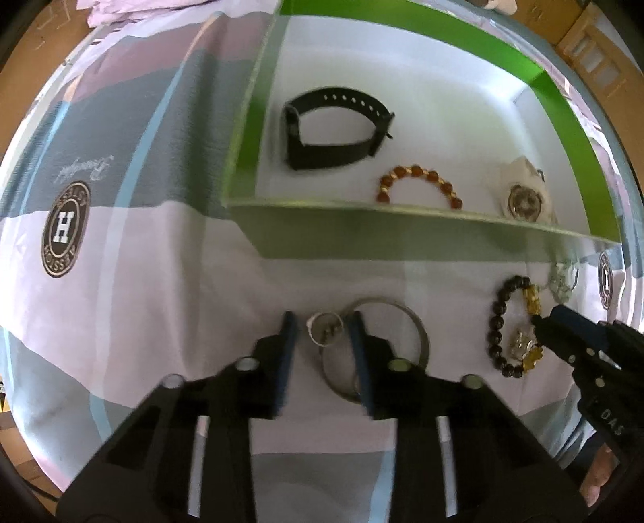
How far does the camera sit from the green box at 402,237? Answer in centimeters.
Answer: 8.8 cm
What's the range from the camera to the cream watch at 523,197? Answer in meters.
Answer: 0.126 m
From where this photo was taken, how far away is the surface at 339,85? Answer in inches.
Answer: 6.3 in
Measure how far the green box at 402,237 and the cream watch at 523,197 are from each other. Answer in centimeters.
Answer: 12.1 cm
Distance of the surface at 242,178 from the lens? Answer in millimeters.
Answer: 73 mm
